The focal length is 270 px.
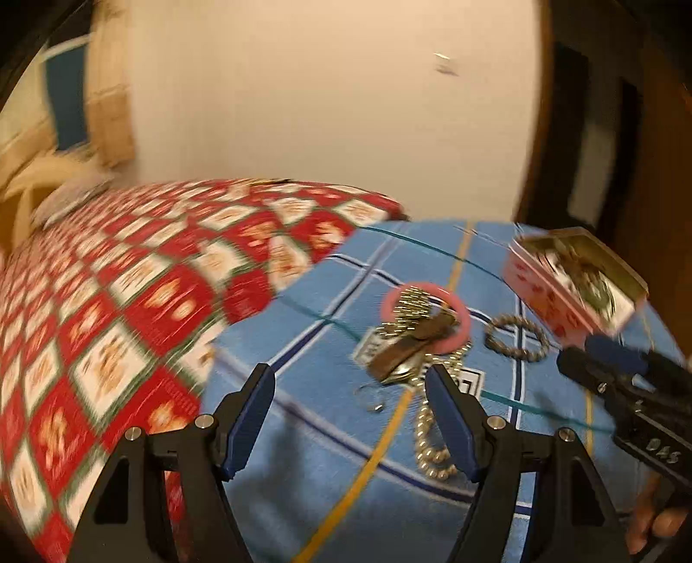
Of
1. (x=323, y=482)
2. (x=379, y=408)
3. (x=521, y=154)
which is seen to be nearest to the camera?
(x=323, y=482)

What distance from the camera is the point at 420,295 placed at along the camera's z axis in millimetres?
229

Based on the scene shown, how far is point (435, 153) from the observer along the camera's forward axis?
1.112 meters

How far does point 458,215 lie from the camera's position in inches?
50.02

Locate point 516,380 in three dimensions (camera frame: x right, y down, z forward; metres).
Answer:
(0.129, 0.063, 0.169)

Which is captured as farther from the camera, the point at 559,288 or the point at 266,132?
the point at 266,132

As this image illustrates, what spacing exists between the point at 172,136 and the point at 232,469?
2.341m

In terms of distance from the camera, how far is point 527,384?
0.165m

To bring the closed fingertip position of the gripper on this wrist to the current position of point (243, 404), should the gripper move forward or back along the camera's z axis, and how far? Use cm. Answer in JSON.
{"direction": "back", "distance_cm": 4.8}

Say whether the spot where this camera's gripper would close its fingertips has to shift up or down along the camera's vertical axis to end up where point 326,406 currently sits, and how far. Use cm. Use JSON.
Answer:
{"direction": "down", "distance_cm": 2.8}

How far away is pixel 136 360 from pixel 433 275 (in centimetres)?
29.4

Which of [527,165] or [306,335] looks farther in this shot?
[527,165]

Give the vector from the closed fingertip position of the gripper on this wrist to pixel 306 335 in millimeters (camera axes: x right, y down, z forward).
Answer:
(-29, -9, 54)

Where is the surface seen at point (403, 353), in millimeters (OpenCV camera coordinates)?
(37, 36, 175)

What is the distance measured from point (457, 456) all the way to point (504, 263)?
28.1 centimetres

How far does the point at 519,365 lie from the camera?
7.13 inches

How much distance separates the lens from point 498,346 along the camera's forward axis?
7.53 inches

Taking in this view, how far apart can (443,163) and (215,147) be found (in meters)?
1.493

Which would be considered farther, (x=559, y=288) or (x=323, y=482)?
(x=559, y=288)

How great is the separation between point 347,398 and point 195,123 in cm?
211.2

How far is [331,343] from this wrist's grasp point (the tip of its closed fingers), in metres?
0.055

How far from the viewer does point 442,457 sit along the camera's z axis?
128 mm

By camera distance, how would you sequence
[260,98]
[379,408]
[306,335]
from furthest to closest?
[260,98] → [306,335] → [379,408]

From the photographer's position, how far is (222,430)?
0.069m

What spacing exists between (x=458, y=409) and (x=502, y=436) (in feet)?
0.064

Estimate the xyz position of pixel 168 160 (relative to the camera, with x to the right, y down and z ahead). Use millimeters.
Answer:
(-1432, -1103, 1542)

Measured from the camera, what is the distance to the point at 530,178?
3.225ft
